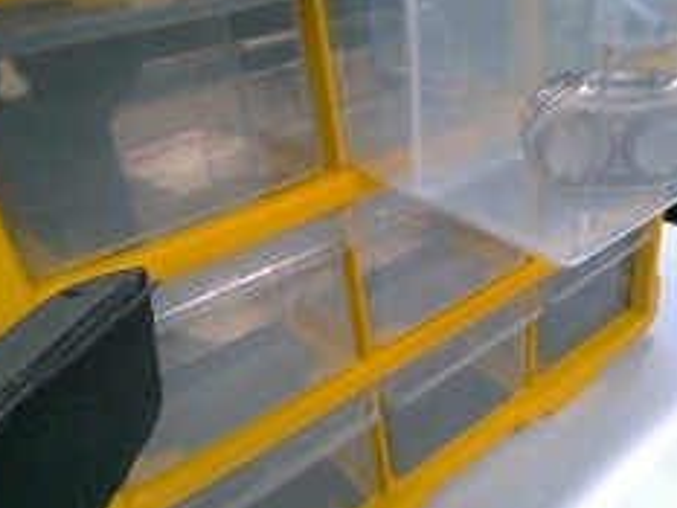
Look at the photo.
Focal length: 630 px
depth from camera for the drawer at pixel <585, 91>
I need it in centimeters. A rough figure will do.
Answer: 16 cm
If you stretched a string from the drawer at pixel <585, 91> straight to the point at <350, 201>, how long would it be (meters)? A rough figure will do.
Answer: 0.12 m
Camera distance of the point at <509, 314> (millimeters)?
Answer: 349 mm
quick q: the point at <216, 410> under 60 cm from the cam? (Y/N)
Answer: Y
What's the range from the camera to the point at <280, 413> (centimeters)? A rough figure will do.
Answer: 28 cm
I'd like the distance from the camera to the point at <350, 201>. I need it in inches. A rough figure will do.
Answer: 10 in
